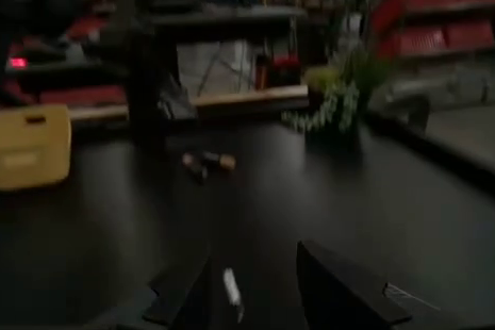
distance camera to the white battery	259 mm.
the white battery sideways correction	Left 3 mm.
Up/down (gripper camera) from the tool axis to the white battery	Down.
